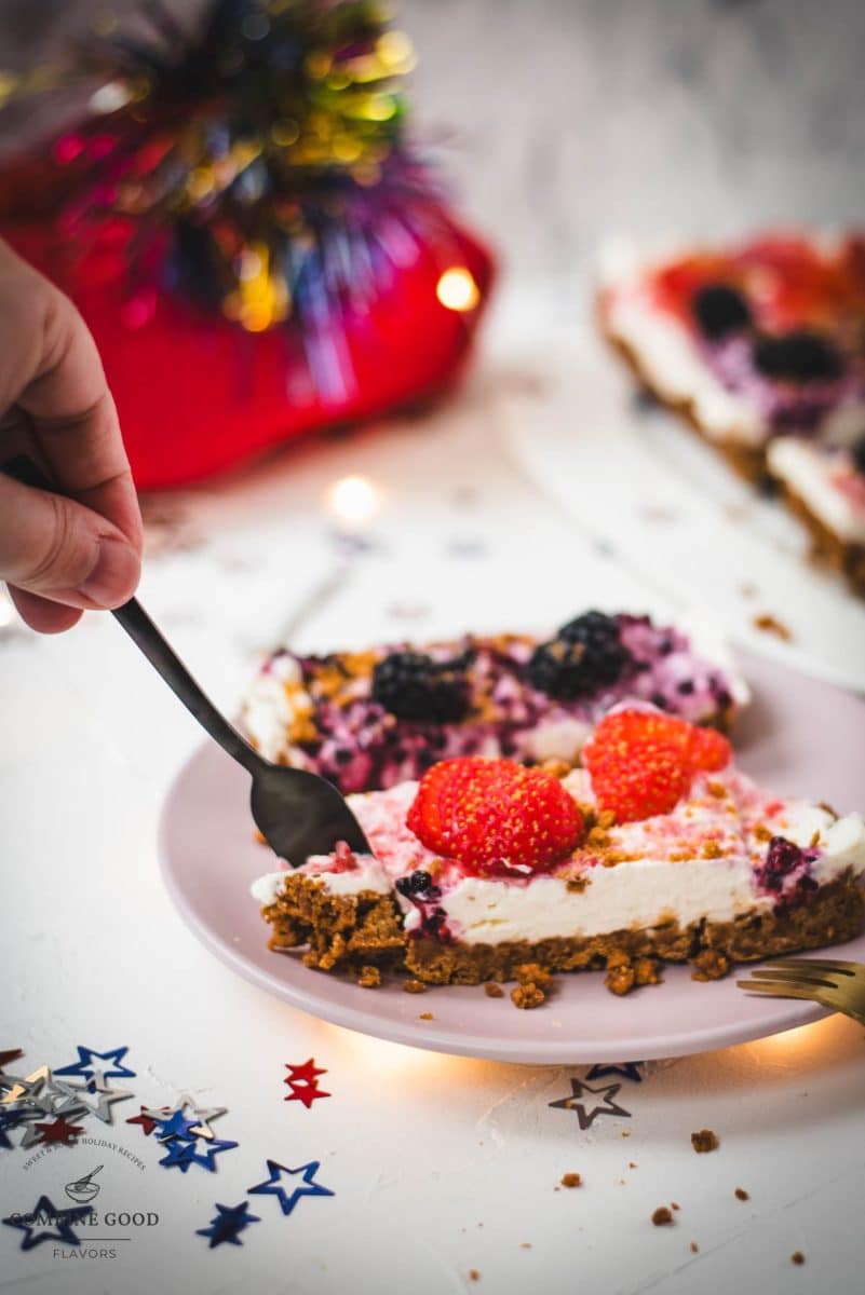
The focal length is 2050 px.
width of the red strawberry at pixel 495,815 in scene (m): 0.021
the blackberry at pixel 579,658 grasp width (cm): 1.5
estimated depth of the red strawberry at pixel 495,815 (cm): 38.4
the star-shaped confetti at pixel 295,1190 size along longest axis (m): 0.015
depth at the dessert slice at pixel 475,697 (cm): 44.7
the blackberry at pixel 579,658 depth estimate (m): 0.443
